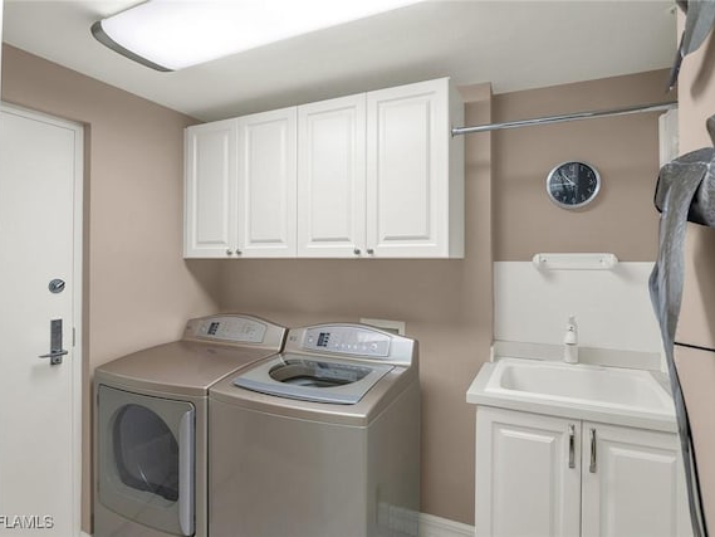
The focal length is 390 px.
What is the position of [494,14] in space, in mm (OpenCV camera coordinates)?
(503, -930, 1407)

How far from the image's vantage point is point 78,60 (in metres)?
1.80

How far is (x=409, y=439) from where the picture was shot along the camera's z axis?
6.11 ft

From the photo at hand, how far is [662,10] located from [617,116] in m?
0.52

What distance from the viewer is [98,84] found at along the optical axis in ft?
6.55

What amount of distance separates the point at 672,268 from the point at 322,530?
57.7 inches

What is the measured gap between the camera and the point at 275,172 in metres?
2.11

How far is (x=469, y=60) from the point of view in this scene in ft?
5.70

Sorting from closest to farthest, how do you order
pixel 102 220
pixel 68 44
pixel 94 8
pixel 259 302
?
1. pixel 94 8
2. pixel 68 44
3. pixel 102 220
4. pixel 259 302

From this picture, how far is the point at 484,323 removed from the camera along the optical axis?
199 cm

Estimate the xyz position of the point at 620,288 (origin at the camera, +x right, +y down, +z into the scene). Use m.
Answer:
(1.25, 0.10, 1.81)

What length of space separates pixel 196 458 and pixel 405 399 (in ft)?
3.03

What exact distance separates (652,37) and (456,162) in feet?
2.87

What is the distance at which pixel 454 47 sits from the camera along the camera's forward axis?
163 centimetres

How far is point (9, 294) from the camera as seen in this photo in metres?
1.73

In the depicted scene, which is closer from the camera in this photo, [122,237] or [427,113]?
[427,113]

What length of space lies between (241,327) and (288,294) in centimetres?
36

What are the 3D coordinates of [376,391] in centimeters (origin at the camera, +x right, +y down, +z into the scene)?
(8, 50, 157)

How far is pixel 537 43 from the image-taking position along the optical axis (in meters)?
1.58

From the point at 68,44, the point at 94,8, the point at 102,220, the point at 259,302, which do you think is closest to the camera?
the point at 94,8

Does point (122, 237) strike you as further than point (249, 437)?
Yes

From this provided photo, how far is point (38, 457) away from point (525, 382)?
2325mm

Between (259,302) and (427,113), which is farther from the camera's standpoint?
(259,302)
